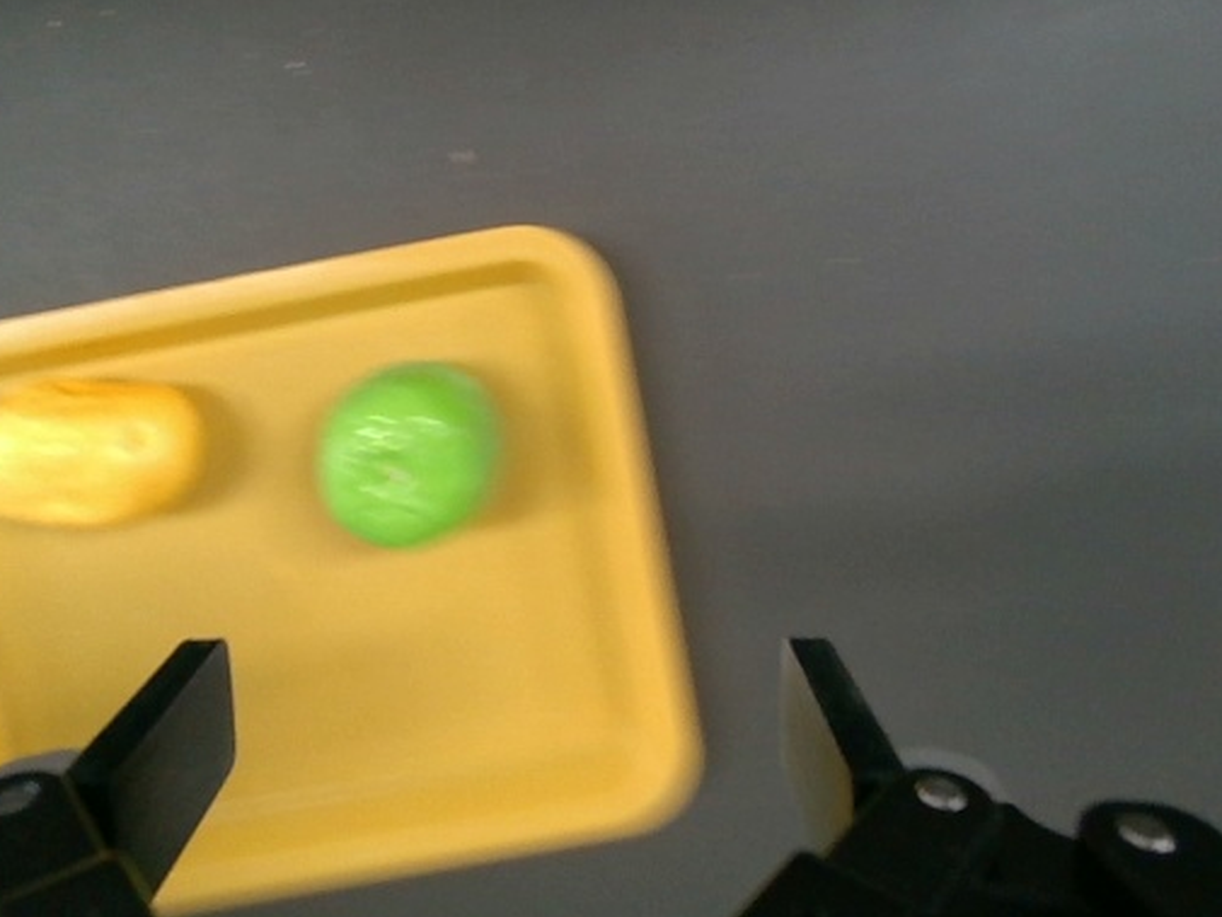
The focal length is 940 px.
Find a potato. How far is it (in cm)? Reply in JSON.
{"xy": [73, 453], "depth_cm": 36.9}
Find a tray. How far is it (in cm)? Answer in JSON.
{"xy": [460, 700], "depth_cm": 42.1}
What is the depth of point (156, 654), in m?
0.417
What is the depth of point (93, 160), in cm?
40.3
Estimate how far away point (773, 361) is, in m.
0.417
